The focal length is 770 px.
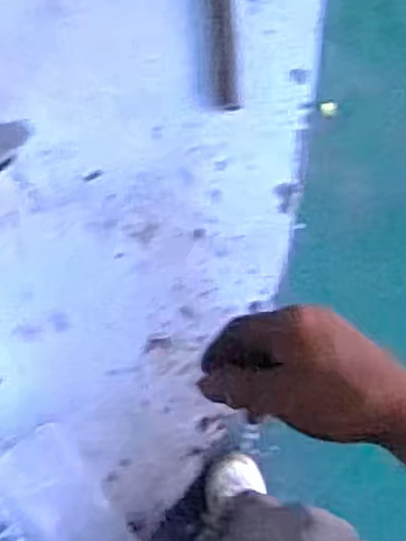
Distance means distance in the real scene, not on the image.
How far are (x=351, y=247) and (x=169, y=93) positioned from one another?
51.4 cm

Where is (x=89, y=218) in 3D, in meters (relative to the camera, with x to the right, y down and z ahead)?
(-0.136, -0.062, 0.908)

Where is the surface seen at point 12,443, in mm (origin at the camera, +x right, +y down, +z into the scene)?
(-217, 198, 852)

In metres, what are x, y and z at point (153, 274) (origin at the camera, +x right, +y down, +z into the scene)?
(-0.059, 0.005, 0.906)

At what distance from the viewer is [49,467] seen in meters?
0.848

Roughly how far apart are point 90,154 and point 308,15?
32.1 centimetres

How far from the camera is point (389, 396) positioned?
0.421 metres

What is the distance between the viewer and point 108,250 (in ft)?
2.973

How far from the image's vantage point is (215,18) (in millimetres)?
952

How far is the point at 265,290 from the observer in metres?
0.915

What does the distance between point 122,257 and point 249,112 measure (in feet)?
0.771

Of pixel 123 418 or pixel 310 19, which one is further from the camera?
pixel 310 19

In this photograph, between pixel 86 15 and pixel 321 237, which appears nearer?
pixel 86 15

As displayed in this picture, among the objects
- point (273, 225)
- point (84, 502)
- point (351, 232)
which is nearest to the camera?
point (84, 502)

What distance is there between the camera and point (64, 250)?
2.955 feet

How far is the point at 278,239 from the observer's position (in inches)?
36.80

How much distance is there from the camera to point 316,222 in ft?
4.671

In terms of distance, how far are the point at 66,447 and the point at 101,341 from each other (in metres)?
0.127

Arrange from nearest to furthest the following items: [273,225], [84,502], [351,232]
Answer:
[84,502] → [273,225] → [351,232]

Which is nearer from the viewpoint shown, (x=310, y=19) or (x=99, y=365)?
(x=99, y=365)

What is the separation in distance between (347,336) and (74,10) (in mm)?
656

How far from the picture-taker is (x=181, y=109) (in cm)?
94.3

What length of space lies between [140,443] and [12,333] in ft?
0.642
